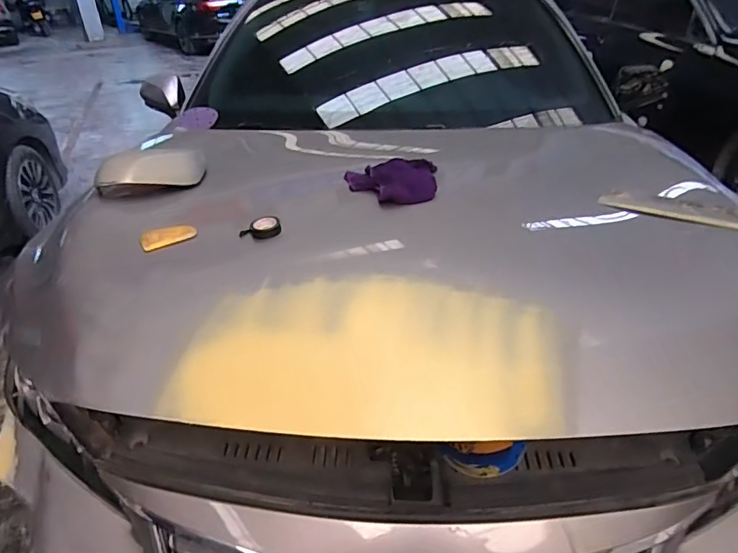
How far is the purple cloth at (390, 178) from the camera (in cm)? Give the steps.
Endpoints: (343, 179), (436, 179)
Physical span ≈ 19.5 cm
Span in the image = 436 − 343 = 93 px
Focal length ≈ 490 px
Depth = focal length × physical span / span in the image = 490 × 19.5 / 93 = 102.7 cm
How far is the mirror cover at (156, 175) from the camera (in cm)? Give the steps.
Endpoints: (94, 175), (206, 168)
Physical span ≈ 25.5 cm
Span in the image = √((206 − 94)² + (175 − 168)²) = 112 px
Depth = focal length × physical span / span in the image = 490 × 25.5 / 112 = 111.6 cm
